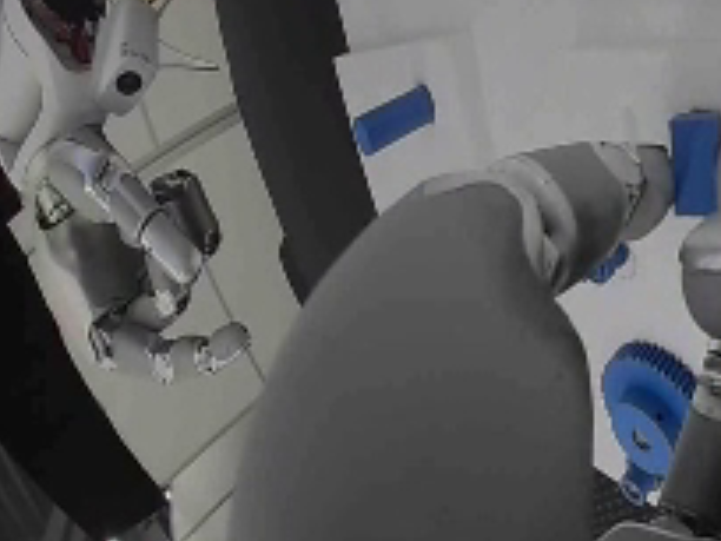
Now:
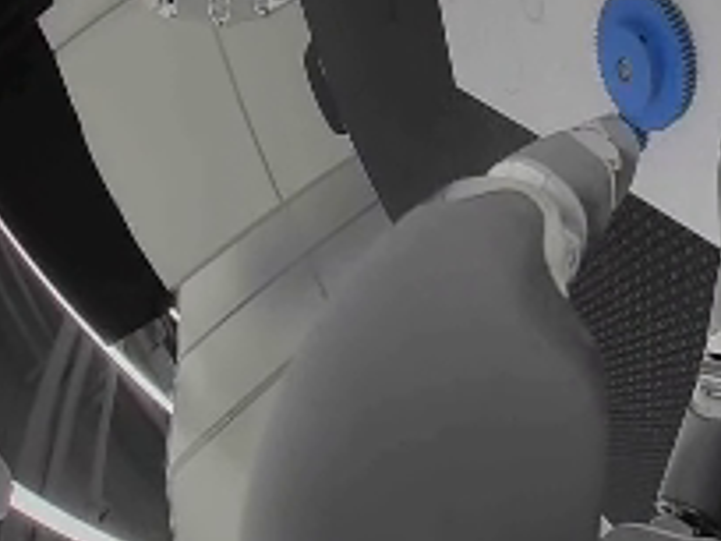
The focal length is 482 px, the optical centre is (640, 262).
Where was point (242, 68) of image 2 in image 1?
[218, 261]
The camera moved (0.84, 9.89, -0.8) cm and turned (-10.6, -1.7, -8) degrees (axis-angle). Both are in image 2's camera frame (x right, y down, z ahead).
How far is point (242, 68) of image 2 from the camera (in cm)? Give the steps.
Same point in image 1: (218, 261)
Lens distortion: too large to triangulate
Depth by eye ≈ 126.8 cm
